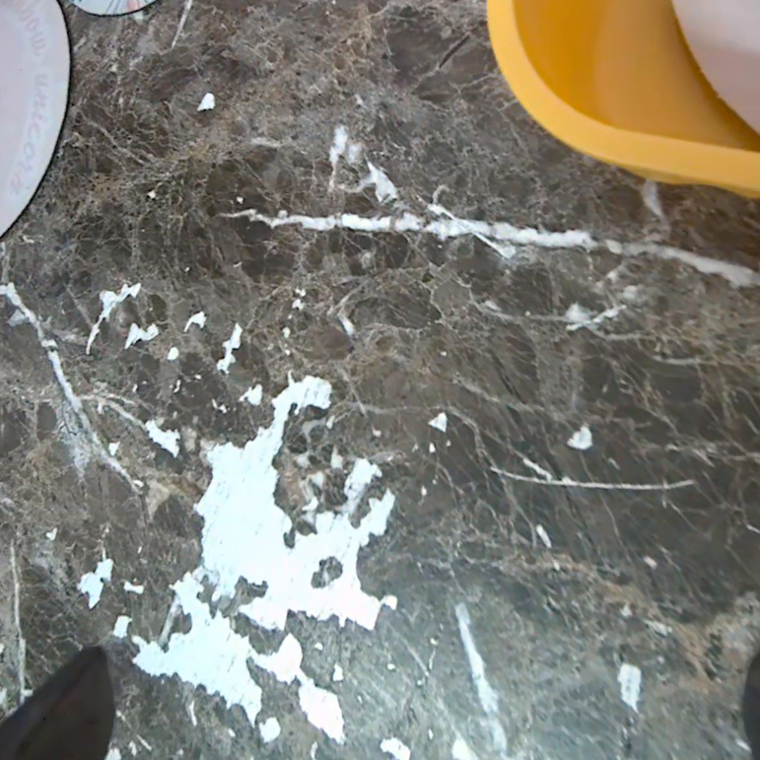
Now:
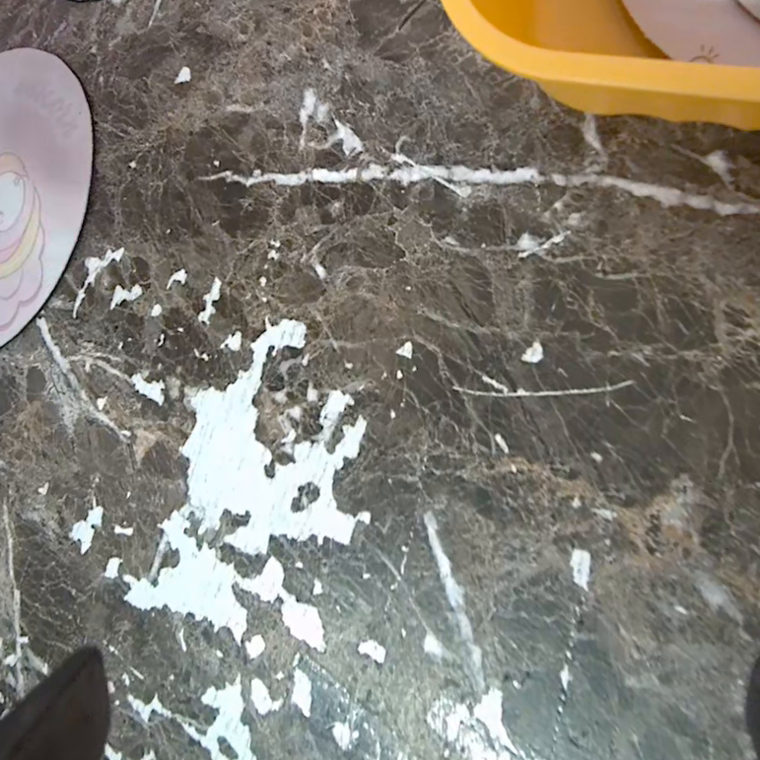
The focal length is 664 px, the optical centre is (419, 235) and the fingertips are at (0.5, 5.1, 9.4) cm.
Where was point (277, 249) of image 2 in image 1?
[302, 299]
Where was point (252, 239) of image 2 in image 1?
[276, 286]
